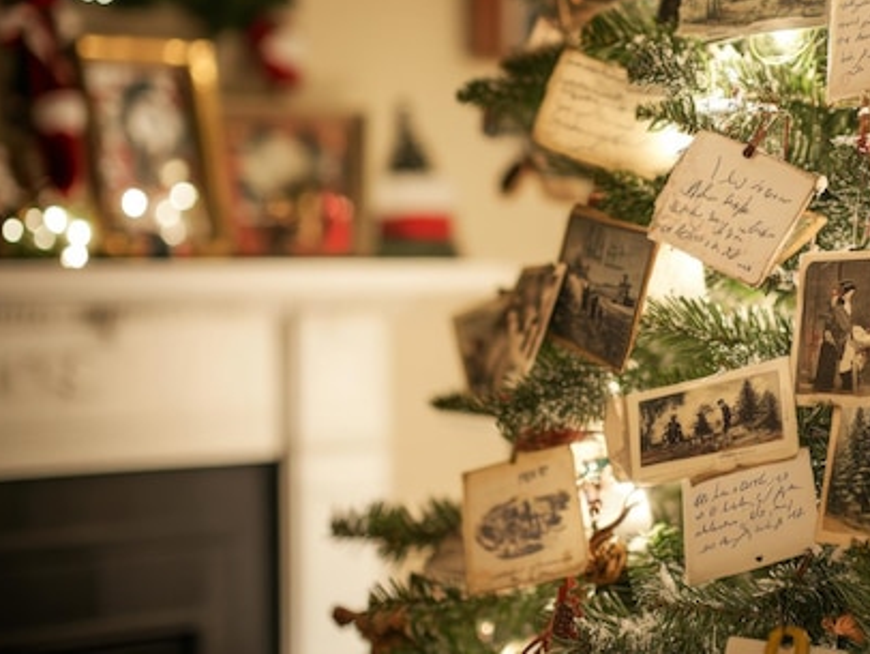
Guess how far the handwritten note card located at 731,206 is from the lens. It's 1.29 m away.
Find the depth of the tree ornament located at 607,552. It's roughly 1.38 m from the lens.
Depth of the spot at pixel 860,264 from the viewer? Somewhere near 1.25 m.
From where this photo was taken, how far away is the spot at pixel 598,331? Its depth is about 1.38 m.
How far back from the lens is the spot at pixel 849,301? The spot at pixel 849,301 sits about 1.25 m away.
